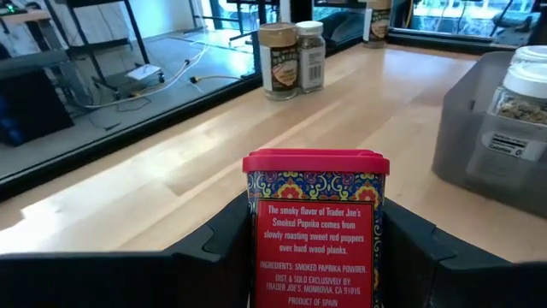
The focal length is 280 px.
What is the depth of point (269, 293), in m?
0.079
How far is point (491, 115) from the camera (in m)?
0.222
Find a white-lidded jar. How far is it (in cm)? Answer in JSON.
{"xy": [521, 97], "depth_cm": 21.6}
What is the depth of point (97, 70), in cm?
290.3
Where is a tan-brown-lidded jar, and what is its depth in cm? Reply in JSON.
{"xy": [278, 32], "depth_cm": 40.2}
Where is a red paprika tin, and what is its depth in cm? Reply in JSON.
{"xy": [316, 187], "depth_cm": 8.1}
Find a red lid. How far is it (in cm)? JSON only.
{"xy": [267, 159], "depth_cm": 8.3}
